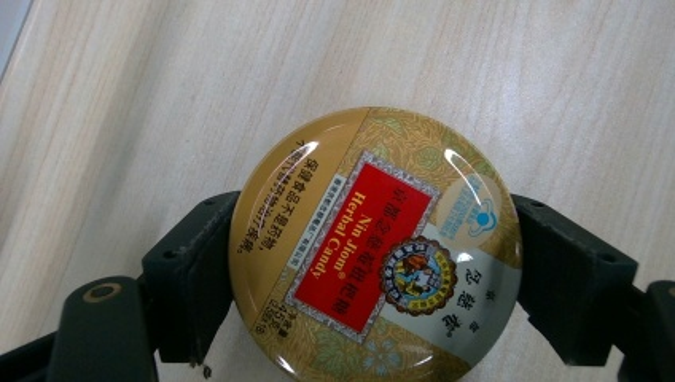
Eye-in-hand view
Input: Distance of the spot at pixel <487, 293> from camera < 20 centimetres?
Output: Yes.
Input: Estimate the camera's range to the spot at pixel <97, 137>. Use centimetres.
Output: About 10.7 centimetres.
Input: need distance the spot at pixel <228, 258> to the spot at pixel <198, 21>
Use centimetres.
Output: About 7.8 centimetres.
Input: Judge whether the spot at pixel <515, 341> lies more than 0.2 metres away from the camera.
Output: No.
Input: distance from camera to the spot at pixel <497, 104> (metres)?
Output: About 0.109 metres.
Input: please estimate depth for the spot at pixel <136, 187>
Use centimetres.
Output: About 10.6 centimetres.
